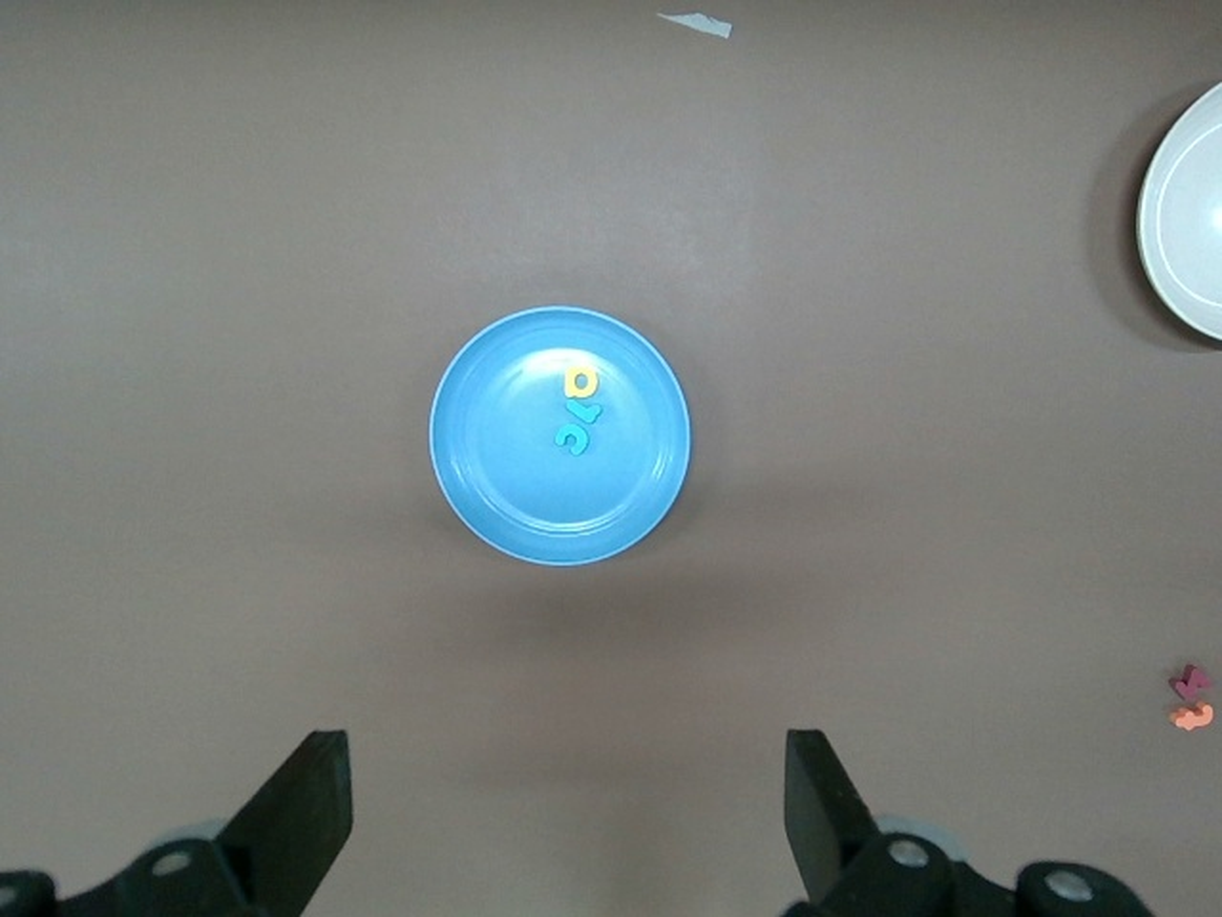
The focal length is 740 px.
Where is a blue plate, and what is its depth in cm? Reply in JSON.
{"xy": [558, 428], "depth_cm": 57.9}
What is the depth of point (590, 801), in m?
0.64
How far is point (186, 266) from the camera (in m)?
0.57
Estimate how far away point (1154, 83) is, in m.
0.54
